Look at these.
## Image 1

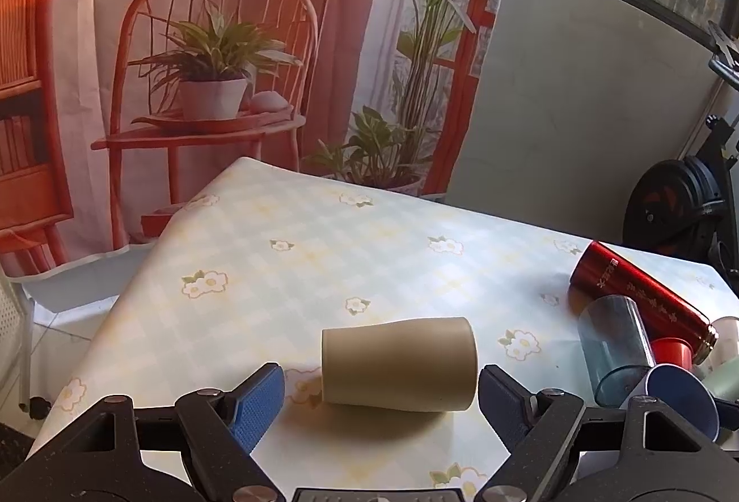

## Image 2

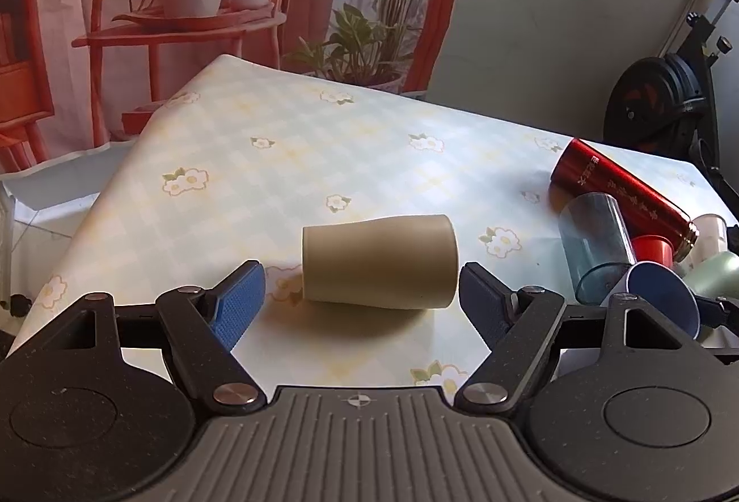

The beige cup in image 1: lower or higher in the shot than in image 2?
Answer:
Lower.
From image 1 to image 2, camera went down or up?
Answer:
Down.
